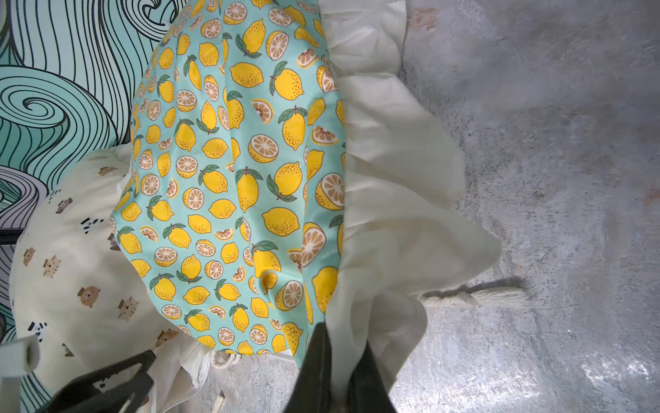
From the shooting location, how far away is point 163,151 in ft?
0.767

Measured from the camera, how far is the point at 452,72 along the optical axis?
0.667 ft

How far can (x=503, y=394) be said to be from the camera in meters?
0.167

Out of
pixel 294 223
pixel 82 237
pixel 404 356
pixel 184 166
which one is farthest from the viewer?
pixel 82 237

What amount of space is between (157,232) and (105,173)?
0.282m

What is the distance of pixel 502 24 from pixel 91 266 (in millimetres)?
556

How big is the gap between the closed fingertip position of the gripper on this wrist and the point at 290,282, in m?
0.056

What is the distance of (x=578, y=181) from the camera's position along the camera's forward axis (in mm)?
155

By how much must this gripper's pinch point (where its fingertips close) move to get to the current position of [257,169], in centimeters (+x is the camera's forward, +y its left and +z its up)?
(6.7, 5.2, 7.4)

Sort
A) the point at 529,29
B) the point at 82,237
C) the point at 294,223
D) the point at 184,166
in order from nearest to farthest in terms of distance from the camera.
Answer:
the point at 294,223
the point at 529,29
the point at 184,166
the point at 82,237

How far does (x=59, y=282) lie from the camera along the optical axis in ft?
1.078

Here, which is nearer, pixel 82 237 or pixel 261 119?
pixel 261 119

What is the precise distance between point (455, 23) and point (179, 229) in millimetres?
316

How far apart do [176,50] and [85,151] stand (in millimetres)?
513

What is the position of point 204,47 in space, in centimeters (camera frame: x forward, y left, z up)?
(20.4, 11.3, 13.0)

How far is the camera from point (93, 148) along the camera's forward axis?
53.4 centimetres

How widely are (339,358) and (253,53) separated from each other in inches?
7.48

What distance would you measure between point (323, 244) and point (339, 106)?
8.3cm

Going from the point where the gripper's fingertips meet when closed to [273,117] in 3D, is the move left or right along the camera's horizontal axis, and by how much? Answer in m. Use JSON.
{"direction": "left", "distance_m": 0.042}

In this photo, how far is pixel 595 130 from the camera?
152mm

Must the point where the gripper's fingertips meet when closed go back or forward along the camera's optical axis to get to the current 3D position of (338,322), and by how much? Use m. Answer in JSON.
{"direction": "back", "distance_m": 0.021}

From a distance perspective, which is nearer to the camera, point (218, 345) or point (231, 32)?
point (231, 32)

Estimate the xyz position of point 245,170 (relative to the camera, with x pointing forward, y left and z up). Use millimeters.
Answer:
(163, 61, 23)

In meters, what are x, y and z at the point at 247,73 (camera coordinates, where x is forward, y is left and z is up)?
(0.171, 0.062, 0.091)

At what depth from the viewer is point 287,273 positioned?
0.146 m

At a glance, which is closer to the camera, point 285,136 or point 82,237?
point 285,136

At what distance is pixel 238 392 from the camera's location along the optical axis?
0.315m
